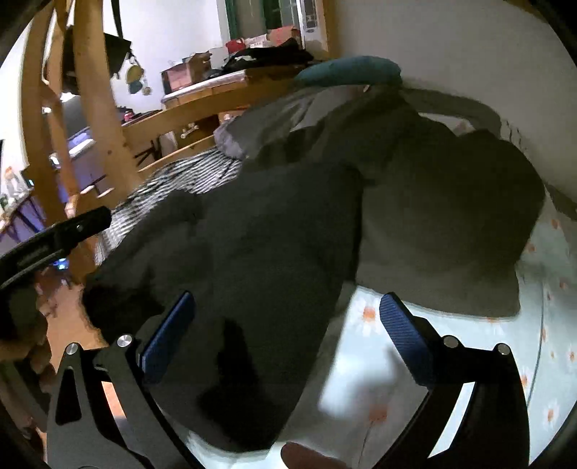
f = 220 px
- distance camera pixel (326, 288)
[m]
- 0.187 metres
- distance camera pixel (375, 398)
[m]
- 0.171 metres
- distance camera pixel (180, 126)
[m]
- 0.568 metres
